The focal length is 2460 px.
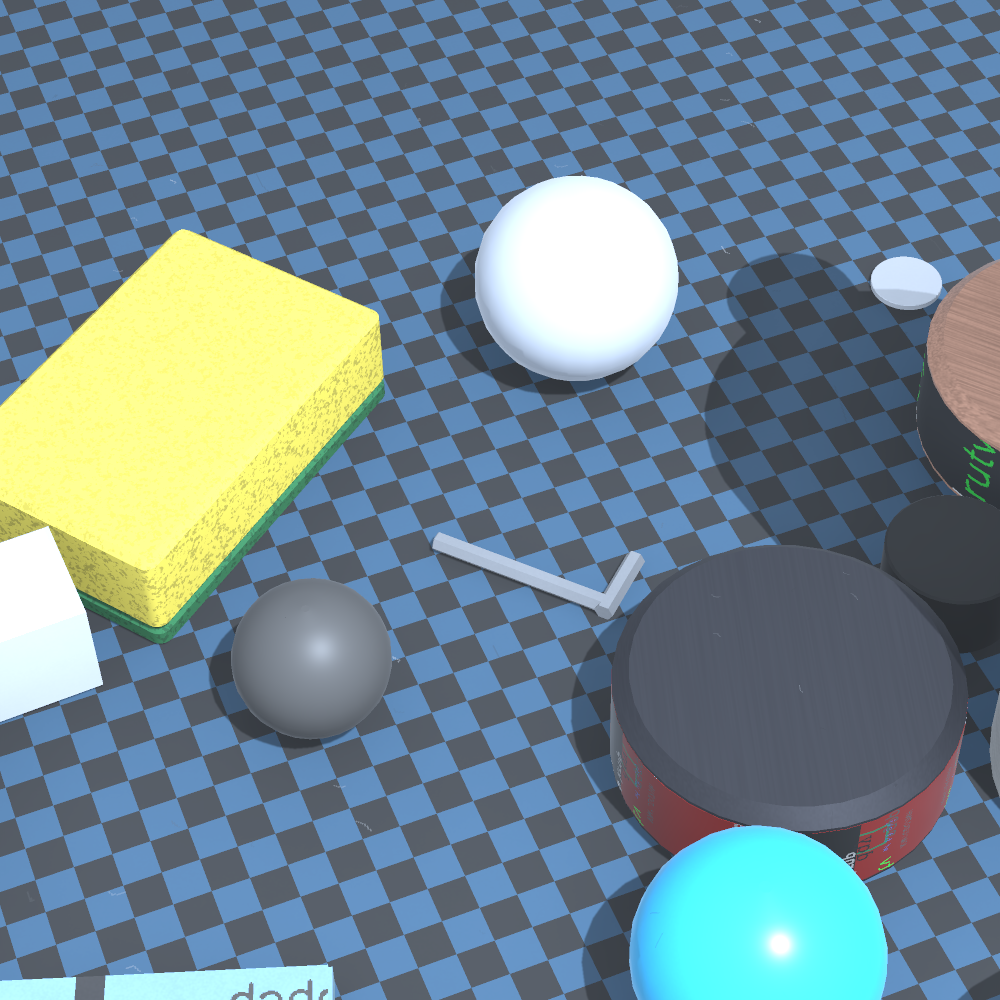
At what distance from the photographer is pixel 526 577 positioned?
646 millimetres

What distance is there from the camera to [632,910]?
0.584 m

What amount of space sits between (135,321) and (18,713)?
115mm

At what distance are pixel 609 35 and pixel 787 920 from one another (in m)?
0.369

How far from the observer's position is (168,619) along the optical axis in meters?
0.633

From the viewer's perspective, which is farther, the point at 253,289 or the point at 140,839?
the point at 253,289

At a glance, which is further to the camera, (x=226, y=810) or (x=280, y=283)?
(x=280, y=283)

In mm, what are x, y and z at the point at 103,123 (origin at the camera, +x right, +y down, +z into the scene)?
(-125, -118, 774)

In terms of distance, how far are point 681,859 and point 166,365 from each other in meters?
0.210

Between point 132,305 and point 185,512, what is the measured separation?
0.255 ft

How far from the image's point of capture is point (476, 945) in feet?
1.900

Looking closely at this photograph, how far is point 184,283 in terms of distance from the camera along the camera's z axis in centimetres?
67.9

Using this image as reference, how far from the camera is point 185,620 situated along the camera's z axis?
25.26 inches

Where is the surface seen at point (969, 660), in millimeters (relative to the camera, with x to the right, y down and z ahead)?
(120, 41, 631)

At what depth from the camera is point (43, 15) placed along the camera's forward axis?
2.658 ft

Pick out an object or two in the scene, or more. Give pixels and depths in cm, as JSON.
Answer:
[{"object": "sponge", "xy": [183, 426], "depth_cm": 64.4}, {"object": "cylinder", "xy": [950, 563], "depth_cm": 62.4}]

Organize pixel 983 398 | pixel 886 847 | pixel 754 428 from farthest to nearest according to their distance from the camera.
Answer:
1. pixel 754 428
2. pixel 983 398
3. pixel 886 847

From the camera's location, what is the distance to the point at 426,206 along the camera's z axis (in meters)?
0.746
